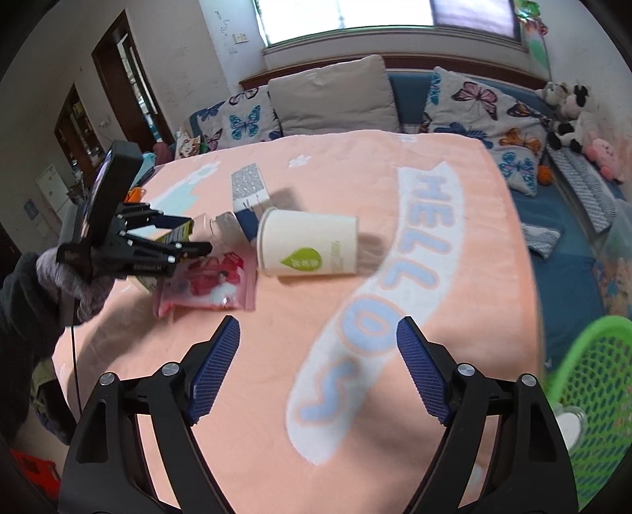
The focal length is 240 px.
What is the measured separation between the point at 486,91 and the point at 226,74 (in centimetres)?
152.1

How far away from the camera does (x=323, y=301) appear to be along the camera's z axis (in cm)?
22.3

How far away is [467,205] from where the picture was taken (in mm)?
264

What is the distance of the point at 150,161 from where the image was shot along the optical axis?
2.057ft

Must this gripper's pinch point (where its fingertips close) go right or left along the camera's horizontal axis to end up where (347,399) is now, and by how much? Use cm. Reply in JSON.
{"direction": "right", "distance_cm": 2.1}

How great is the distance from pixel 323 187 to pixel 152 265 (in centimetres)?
25.2

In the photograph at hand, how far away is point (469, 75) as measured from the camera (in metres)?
0.826

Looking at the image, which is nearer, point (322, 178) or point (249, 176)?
point (249, 176)

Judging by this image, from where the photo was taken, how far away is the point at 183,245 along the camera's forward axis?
0.226m

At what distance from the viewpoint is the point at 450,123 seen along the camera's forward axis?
2.627 feet

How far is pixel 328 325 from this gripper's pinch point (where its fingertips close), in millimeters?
80

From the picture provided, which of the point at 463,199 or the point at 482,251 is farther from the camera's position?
the point at 463,199

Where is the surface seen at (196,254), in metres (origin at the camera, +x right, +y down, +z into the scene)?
(-0.131, -0.001, 0.239)

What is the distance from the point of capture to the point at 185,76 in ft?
4.000

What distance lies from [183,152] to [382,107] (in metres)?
1.333

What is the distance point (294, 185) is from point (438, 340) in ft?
0.977

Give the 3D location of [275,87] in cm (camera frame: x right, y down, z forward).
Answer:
(-21.4, -84.5, 100.9)

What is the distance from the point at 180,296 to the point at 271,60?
2101mm

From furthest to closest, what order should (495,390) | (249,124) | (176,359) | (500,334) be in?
(249,124), (176,359), (500,334), (495,390)

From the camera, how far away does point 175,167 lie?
0.626 metres

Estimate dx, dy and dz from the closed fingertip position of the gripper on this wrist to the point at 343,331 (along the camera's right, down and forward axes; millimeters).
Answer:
(20, 28, 69)

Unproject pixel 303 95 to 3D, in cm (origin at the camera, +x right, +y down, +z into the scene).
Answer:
(-6.9, -75.4, 97.0)

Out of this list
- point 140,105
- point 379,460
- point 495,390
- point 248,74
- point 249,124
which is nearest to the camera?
point 495,390

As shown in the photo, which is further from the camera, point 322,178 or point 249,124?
point 249,124

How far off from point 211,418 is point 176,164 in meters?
0.745

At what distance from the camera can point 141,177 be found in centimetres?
60.9

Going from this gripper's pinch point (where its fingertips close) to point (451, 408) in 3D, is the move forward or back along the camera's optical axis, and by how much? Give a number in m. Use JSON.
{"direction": "back", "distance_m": 0.071}
